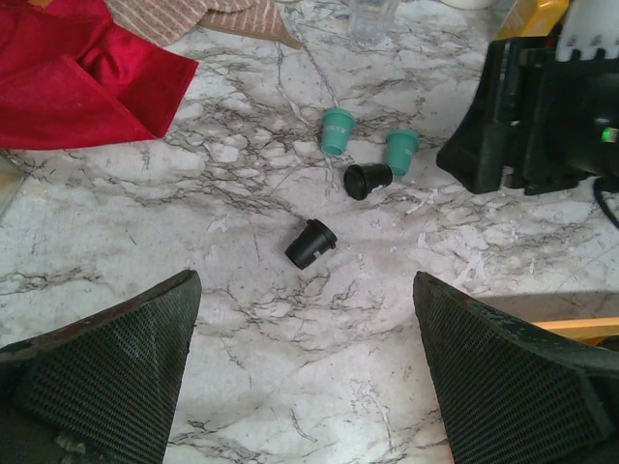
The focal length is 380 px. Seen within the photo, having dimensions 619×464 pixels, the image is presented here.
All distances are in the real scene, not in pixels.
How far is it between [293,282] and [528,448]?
28.5 centimetres

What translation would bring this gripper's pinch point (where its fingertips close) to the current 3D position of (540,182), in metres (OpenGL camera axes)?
(0.163, 0.053, -0.105)

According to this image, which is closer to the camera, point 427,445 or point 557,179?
point 557,179

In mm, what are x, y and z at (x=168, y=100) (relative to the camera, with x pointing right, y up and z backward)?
(-156, 148, -419)

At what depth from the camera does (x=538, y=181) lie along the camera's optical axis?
0.253m

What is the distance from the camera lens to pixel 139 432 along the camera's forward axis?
99mm

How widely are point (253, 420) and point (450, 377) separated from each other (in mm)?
237

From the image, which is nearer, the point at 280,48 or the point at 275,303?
the point at 275,303

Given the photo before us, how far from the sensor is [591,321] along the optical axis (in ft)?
0.951

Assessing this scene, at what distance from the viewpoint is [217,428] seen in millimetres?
299

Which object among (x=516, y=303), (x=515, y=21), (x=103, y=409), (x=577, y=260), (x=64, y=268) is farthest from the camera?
(x=515, y=21)

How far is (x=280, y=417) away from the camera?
306mm

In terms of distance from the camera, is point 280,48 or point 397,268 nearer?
point 397,268

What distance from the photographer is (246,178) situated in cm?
39.1

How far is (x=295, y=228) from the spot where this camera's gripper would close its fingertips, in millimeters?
225

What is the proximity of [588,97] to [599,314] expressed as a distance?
250 mm

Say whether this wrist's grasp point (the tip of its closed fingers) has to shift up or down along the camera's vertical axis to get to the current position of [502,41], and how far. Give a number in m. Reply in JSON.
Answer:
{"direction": "up", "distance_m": 0.135}

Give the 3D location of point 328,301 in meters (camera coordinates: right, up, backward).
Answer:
(0.017, -0.062, -0.347)

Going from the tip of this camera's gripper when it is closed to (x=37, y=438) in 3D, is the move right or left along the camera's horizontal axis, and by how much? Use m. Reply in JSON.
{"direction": "left", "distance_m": 0.042}

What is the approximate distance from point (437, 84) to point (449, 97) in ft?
0.074

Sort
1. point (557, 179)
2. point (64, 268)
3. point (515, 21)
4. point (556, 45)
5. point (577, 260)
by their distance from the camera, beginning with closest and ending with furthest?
point (556, 45)
point (557, 179)
point (64, 268)
point (577, 260)
point (515, 21)

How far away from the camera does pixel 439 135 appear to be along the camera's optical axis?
17.11 inches

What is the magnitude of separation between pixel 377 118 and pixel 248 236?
206 millimetres

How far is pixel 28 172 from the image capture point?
0.373 metres

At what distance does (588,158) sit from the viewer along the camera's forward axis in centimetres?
21.4

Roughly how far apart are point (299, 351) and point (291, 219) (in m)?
0.126

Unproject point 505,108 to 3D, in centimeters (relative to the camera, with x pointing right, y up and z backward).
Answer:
(12.6, 8.0, -24.2)
